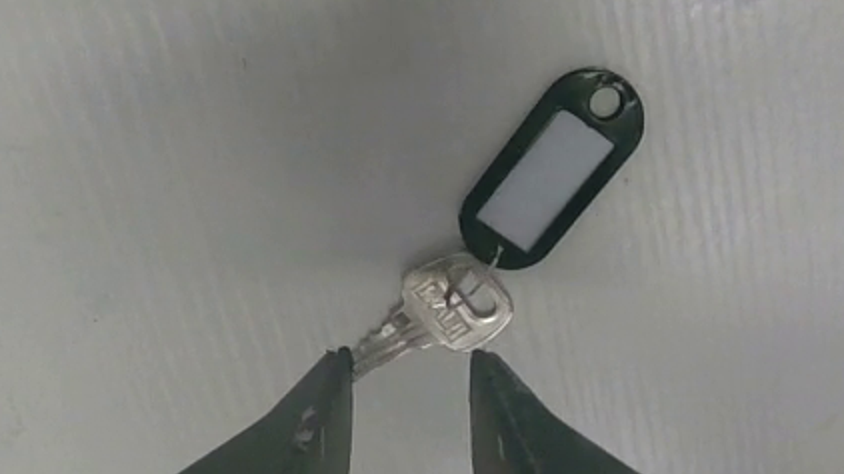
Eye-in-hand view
The white label is approximately 1.3 centimeters in width.
Judging from the image, the white label is about 2.9 centimeters long.
In this image, the depth of the key seen at (457, 305) is roughly 17.9 centimeters.
